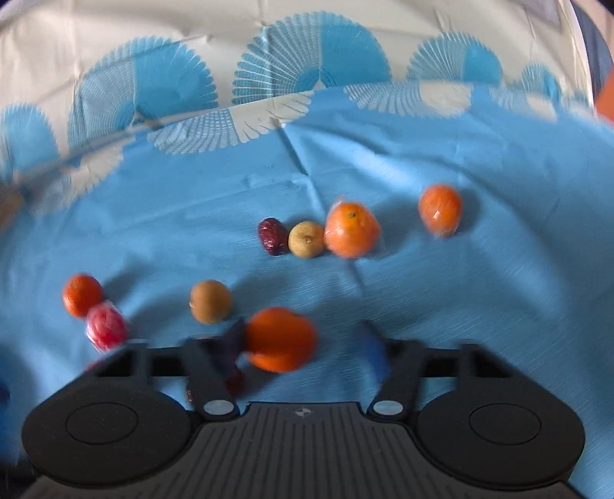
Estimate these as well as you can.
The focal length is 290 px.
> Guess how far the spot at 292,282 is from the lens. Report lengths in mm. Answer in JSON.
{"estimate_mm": 185}
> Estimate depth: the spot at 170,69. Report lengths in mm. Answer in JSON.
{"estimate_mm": 334}
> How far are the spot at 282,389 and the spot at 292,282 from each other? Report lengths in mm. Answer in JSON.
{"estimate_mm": 71}
